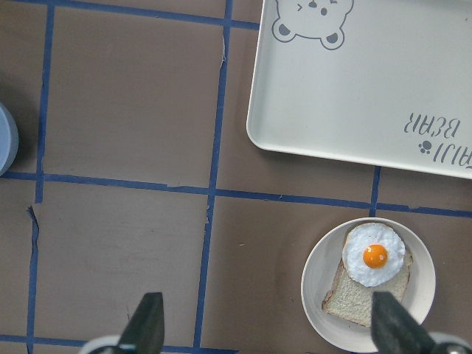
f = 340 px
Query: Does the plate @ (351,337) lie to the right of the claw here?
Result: yes
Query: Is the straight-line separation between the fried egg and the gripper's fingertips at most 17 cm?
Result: no
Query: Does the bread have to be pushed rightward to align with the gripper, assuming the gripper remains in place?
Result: no
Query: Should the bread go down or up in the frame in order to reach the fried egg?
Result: up
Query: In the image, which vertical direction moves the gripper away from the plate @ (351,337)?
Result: up
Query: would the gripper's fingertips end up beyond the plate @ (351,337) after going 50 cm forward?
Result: yes
